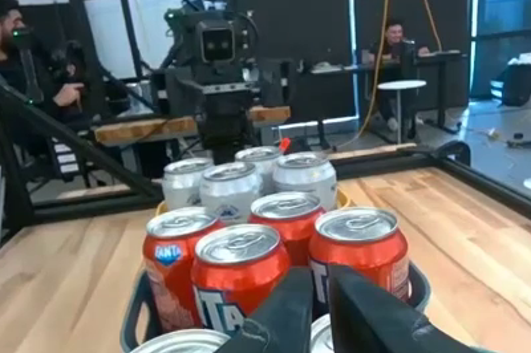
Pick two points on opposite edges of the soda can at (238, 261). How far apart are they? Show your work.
True size: about 6.6 cm
Edges: (198, 306), (270, 228)
Size in pixels = sqrt((270 - 198)^2 + (306 - 228)^2) = 106 px
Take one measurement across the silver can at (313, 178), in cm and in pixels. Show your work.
True size: about 6.6 cm
Edges: (276, 163), (336, 188)
Size in pixels = sqrt((336 - 276)^2 + (188 - 163)^2) = 65 px
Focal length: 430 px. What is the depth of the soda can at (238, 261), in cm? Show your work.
Depth = focal length * true size / size in pixels = 430 * 6.6 / 106 = 26.8 cm
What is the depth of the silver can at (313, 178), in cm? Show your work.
Depth = focal length * true size / size in pixels = 430 * 6.6 / 65 = 43.7 cm
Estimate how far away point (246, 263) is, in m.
0.247
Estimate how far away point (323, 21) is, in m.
3.980
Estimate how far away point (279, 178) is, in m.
0.430
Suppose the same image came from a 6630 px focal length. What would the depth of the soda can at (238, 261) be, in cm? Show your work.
Depth = focal length * true size / size in pixels = 6630 * 6.6 / 106 = 412.8 cm
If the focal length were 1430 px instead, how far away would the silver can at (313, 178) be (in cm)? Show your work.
Depth = focal length * true size / size in pixels = 1430 * 6.6 / 65 = 145.2 cm
